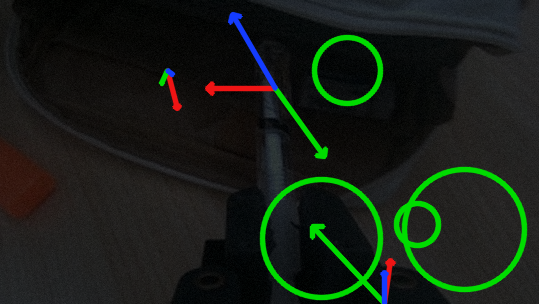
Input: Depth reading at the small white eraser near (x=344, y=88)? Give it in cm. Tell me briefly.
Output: Maybe 18.1 cm.
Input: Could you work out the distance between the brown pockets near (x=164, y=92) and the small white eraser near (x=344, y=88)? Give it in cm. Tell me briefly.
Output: 9.5 cm
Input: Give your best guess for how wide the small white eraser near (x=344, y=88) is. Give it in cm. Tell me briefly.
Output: 1.8 cm or so.
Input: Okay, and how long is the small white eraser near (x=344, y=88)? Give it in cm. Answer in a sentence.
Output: I make the small white eraser near (x=344, y=88) about 4.2 cm.
